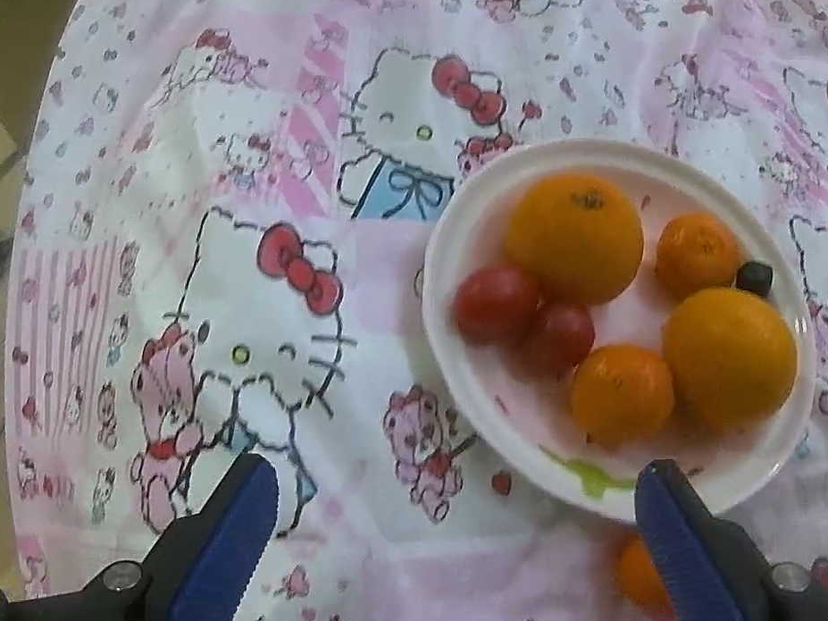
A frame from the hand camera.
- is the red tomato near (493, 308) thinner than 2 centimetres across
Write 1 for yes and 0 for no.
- 0
